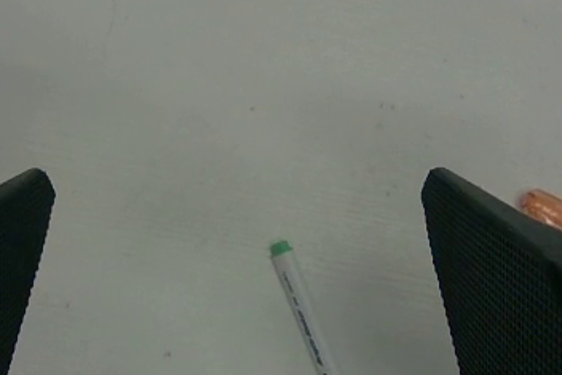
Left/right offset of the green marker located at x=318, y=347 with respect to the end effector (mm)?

Roughly 40 mm to the right.

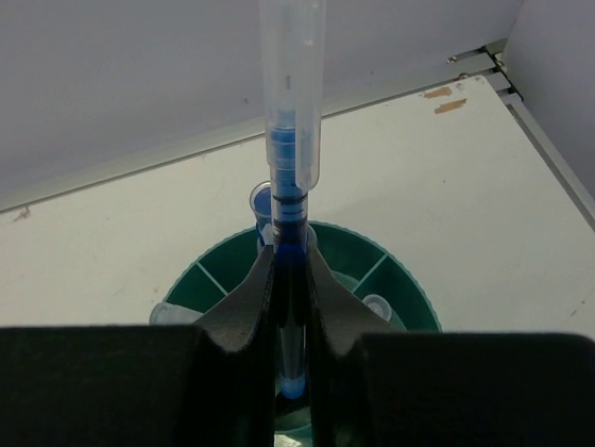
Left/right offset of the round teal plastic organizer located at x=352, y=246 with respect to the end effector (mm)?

Roughly 32 mm to the right.

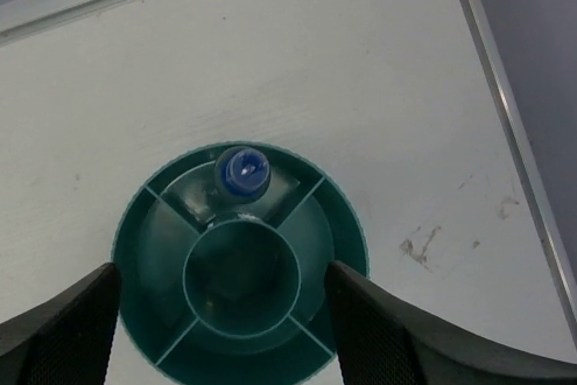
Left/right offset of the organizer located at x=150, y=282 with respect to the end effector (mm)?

Roughly 49 mm to the left.

